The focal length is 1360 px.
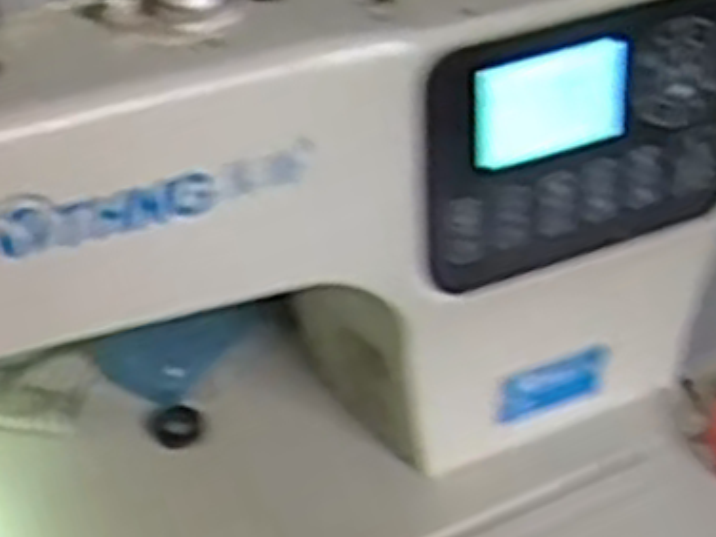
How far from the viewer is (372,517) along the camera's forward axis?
61.7 cm

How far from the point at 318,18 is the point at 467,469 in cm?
23.2

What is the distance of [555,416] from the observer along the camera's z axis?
64.7cm

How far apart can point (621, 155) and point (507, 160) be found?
57mm

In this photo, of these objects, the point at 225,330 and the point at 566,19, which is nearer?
the point at 566,19

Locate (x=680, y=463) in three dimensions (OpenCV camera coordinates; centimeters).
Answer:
(14.2, 8.6, 63.3)

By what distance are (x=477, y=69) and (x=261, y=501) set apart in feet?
0.722

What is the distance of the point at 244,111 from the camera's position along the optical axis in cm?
47.0

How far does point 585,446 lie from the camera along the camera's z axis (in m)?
0.634

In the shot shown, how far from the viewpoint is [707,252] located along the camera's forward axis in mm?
625

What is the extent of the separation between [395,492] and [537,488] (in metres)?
0.063

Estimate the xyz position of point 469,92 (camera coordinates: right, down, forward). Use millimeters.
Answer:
(40, -65, 503)

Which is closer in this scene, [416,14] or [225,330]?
[416,14]

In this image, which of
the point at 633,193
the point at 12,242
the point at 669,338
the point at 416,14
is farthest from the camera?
the point at 669,338

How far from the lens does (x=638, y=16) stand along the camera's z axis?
528mm

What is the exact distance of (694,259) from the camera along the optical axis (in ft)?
2.058

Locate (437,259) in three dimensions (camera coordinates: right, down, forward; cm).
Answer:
(3.0, -0.4, 53.6)

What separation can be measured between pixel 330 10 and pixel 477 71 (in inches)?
2.30

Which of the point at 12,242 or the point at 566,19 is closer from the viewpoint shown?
the point at 12,242

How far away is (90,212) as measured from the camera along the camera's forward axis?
45.6cm

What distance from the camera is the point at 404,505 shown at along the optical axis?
2.035 ft

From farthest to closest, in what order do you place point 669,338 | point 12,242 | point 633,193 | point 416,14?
point 669,338 > point 633,193 > point 416,14 > point 12,242

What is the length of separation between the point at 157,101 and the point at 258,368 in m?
0.236
